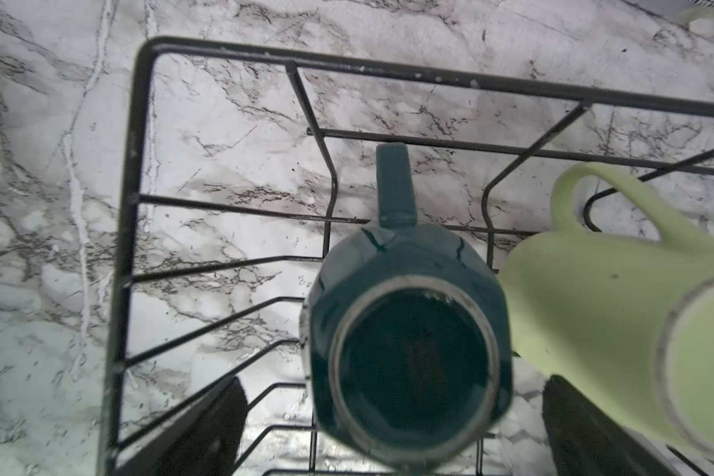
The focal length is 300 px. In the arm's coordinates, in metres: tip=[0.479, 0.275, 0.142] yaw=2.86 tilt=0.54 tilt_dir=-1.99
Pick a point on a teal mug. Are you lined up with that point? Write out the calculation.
Teal mug: pixel (403, 314)
Where the gripper would land: (389, 395)
Error right in the image: about 0.003 m
Error up in the image: about 0.027 m
Image right, in the arm's axes = (cos(yaw), sin(yaw)) = (cos(2.86), sin(2.86)) = (-0.961, 0.278)
Image up, in the arm's axes = (-sin(yaw), cos(yaw)) = (-0.278, -0.961)
Move = error right * image right + error up * image up = 0.003 * (-0.961, 0.278) + 0.027 * (-0.278, -0.961) = (-0.010, -0.025) m
Target = tip + move = (0.479, 0.275) + (-0.010, -0.025) = (0.469, 0.250) m
Length of the move = sqrt((-0.010)^2 + (-0.025)^2) = 0.027 m
Lined up (within 0.02 m)? 0.027 >= 0.02, so no
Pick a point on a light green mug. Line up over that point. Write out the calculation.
Light green mug: pixel (682, 342)
Where the gripper would land: (389, 395)
Error right in the image: about 0.092 m
Error up in the image: about 0.015 m
Image right, in the arm's axes = (cos(yaw), sin(yaw)) = (cos(2.86), sin(2.86)) = (-0.961, 0.278)
Image up, in the arm's axes = (-sin(yaw), cos(yaw)) = (-0.278, -0.961)
Move = error right * image right + error up * image up = 0.092 * (-0.961, 0.278) + 0.015 * (-0.278, -0.961) = (-0.093, 0.011) m
Target = tip + move = (0.479, 0.275) + (-0.093, 0.011) = (0.386, 0.286) m
Length of the move = sqrt((-0.093)^2 + 0.011^2) = 0.094 m
Lined up before moving (within 0.02 m)? 0.094 >= 0.02, so no
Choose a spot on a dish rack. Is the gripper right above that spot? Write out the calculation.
Dish rack: pixel (176, 46)
Where the gripper would land: (389, 395)
Error right in the image: about -0.070 m
Error up in the image: about 0.106 m
Image right, in the arm's axes = (cos(yaw), sin(yaw)) = (cos(2.86), sin(2.86)) = (-0.961, 0.278)
Image up, in the arm's axes = (-sin(yaw), cos(yaw)) = (-0.278, -0.961)
Move = error right * image right + error up * image up = -0.070 * (-0.961, 0.278) + 0.106 * (-0.278, -0.961) = (0.038, -0.121) m
Target = tip + move = (0.479, 0.275) + (0.038, -0.121) = (0.517, 0.154) m
Length of the move = sqrt(0.038^2 + (-0.121)^2) = 0.127 m
Lined up (within 0.02 m)? 0.127 >= 0.02, so no
